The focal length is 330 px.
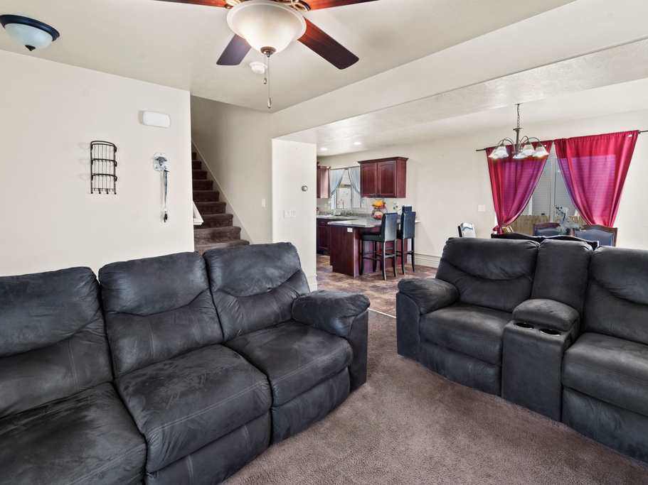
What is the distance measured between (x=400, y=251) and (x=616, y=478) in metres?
4.98

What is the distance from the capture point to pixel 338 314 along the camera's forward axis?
2.17 m

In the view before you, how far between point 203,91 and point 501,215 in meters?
5.22

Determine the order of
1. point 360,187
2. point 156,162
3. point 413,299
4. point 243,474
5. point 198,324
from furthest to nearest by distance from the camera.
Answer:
point 360,187 → point 156,162 → point 413,299 → point 198,324 → point 243,474

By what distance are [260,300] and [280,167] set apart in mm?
2778

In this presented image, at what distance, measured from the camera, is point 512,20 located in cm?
225

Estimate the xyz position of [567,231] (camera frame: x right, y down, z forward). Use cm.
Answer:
(320, -14, 431)

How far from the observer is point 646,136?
14.8 feet

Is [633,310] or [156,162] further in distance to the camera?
[156,162]

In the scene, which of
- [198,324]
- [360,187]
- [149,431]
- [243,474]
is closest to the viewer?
[149,431]

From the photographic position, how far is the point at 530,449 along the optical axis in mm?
1792

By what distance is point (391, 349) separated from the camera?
9.95 ft

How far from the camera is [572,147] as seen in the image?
512 centimetres

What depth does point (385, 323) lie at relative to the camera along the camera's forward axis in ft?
12.1

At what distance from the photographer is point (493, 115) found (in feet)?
15.8

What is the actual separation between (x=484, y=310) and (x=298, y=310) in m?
1.49

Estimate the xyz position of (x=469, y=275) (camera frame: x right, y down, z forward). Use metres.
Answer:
(1.29, 0.29, 2.92)

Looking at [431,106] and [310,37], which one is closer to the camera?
[310,37]

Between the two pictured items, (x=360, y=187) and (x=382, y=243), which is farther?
(x=360, y=187)

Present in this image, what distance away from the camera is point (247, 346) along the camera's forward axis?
6.56ft

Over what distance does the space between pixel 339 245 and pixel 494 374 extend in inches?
158

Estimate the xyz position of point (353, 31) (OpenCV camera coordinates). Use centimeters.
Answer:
(21, -154, 239)

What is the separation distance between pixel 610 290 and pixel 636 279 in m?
0.15
